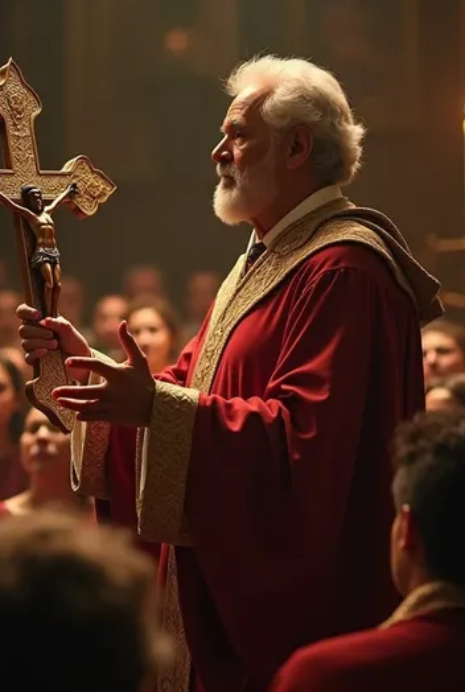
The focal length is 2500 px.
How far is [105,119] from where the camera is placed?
82.0 feet

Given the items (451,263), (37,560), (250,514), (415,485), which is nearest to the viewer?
(37,560)

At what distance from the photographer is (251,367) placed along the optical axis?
6.28 metres

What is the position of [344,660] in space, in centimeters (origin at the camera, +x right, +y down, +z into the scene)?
(17, 48, 380)

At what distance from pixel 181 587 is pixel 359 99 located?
18.4 metres

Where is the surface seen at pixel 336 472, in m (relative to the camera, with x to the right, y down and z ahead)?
(0.24, 0.29, 5.81)

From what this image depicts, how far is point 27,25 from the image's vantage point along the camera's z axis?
81.5 ft

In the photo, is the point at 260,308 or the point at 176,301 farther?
the point at 176,301

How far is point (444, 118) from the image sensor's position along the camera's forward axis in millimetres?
24068

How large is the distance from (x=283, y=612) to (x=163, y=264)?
19.2 meters

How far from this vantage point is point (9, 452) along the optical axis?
12964 mm

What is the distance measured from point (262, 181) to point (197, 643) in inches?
49.2

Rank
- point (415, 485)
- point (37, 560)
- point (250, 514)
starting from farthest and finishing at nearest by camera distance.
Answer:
point (250, 514)
point (415, 485)
point (37, 560)

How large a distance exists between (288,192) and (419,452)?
2.40m

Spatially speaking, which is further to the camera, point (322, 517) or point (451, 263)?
point (451, 263)

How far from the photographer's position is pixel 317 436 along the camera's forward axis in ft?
19.0

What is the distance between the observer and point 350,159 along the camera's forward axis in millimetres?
6589

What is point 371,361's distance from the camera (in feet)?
20.0

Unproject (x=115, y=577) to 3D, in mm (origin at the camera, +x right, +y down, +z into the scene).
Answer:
(-135, 268, 2882)

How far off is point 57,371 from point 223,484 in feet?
1.70

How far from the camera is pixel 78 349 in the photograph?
5953 mm

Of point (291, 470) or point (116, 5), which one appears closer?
point (291, 470)

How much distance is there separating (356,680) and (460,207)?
2036cm
